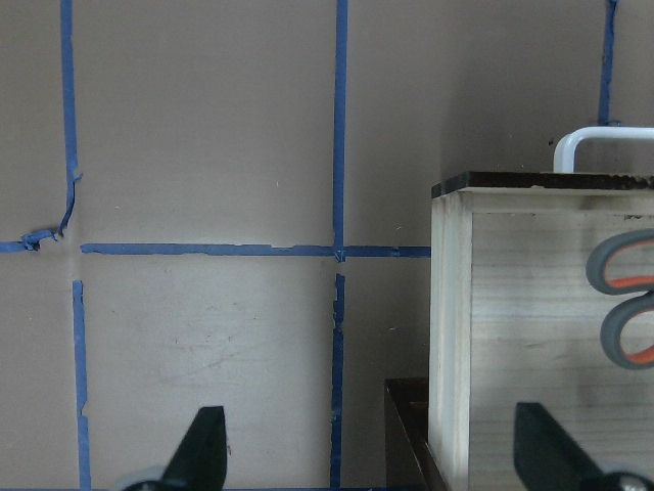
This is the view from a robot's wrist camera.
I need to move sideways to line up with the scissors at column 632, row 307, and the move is 20 cm right.
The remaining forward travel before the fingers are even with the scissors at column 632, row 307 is 17 cm.
